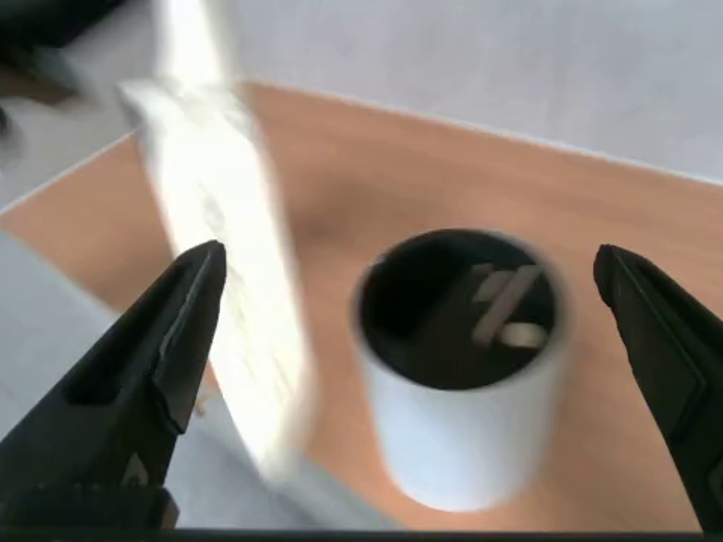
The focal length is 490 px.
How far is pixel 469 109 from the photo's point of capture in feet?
2.750

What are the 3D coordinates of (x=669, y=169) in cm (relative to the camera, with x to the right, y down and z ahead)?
(43.5, -14.4, 68.2)

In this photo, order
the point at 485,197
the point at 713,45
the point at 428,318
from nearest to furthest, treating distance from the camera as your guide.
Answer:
the point at 428,318 → the point at 713,45 → the point at 485,197

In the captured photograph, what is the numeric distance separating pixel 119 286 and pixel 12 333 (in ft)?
1.407

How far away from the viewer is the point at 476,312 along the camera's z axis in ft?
1.133

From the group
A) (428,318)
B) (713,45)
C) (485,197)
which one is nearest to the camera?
(428,318)

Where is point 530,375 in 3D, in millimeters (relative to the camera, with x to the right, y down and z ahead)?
(102, 63, 295)

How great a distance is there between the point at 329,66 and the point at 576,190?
54.1 centimetres

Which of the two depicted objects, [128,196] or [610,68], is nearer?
[610,68]

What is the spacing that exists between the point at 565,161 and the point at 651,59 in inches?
7.55

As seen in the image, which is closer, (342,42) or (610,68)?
(610,68)

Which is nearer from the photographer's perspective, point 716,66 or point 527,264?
point 527,264

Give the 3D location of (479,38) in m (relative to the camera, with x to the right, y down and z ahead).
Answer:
(0.179, -0.353, 0.741)

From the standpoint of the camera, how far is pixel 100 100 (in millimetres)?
962

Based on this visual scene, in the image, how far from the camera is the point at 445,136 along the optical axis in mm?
895

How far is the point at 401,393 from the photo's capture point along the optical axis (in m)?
0.310

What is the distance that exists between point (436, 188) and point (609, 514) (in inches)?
20.24

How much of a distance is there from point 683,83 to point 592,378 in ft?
1.310

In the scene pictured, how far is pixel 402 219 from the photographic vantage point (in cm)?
74.6

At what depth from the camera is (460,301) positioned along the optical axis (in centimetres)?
35.6

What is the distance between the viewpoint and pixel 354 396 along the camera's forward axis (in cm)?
53.5

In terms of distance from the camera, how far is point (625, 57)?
62.8cm

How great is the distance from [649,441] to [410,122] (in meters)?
0.690
